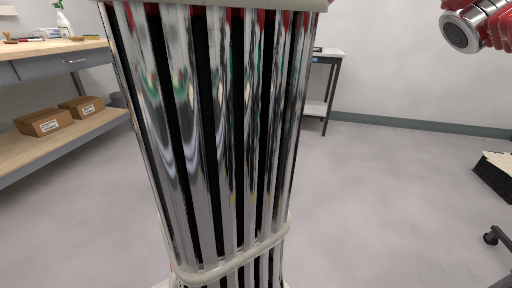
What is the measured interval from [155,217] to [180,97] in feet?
4.198

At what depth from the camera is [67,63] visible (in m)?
1.437

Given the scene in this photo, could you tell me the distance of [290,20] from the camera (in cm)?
22.6

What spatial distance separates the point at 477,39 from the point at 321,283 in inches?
40.63

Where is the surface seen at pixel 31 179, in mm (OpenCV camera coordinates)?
(-1609, 254, 1509)

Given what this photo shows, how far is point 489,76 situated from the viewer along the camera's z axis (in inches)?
79.84

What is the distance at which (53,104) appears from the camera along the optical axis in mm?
1924

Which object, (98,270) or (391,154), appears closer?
(98,270)

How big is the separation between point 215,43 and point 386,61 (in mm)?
2498

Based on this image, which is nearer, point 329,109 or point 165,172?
point 165,172

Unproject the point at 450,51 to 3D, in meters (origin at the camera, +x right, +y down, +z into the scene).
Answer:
(1.844, -0.877, 1.996)

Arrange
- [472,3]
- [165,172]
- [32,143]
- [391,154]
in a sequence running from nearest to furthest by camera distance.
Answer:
[165,172], [472,3], [32,143], [391,154]

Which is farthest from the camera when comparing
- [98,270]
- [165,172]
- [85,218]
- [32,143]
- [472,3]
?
[32,143]

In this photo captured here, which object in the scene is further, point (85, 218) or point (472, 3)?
point (85, 218)

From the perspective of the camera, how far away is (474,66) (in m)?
2.014

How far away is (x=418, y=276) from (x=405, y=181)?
788 millimetres

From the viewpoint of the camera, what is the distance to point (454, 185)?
1598 millimetres

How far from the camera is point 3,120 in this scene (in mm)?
1608

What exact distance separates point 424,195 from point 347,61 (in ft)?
4.764

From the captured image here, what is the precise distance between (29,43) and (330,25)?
2.404 meters

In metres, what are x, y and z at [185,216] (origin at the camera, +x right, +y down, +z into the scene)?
(-0.096, 0.099, 0.286)

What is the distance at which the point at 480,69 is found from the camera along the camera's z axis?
2.016 m

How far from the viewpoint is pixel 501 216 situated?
1.352 metres
